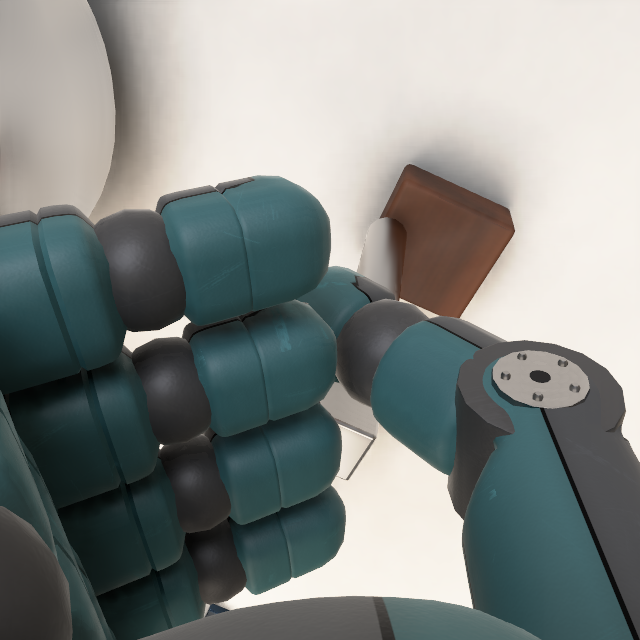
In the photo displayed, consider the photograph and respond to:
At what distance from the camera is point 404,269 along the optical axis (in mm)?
302

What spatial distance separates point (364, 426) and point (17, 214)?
269mm

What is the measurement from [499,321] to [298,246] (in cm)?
25.8

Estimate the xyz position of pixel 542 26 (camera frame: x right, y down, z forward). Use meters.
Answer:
(0.099, -0.131, 0.262)

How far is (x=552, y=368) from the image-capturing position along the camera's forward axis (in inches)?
4.62

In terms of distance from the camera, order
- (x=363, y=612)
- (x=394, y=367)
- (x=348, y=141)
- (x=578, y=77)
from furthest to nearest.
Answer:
1. (x=348, y=141)
2. (x=578, y=77)
3. (x=394, y=367)
4. (x=363, y=612)

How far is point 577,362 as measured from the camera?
4.79 inches

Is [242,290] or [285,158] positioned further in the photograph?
[285,158]

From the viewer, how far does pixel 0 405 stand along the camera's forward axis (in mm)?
71

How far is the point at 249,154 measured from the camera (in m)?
0.316

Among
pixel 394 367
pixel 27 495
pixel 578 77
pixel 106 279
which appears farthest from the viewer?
pixel 578 77

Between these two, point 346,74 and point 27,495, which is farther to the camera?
point 346,74

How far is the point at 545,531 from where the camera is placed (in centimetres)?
8.9

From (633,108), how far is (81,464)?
280 mm

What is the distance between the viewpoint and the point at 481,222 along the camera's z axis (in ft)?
0.926

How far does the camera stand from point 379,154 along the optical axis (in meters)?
0.304

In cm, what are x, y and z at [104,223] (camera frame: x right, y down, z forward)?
(-3.7, -1.7, 10.2)

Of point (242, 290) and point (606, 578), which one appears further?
point (242, 290)

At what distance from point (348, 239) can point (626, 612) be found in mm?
270

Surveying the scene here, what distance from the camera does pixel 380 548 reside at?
46.3cm

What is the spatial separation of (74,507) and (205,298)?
53mm

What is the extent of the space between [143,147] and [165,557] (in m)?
0.251

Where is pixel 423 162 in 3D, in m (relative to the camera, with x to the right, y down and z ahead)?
(0.053, -0.081, 0.302)
